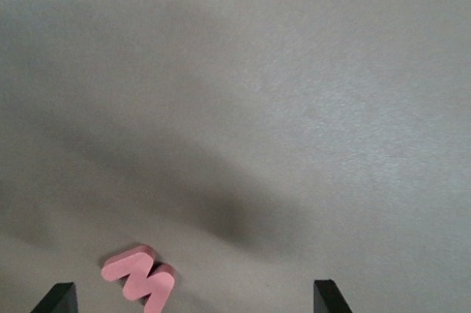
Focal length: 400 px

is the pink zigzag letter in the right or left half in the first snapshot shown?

Left

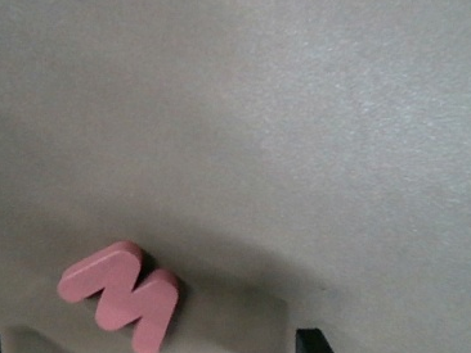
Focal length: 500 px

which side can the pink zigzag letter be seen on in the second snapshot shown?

Left

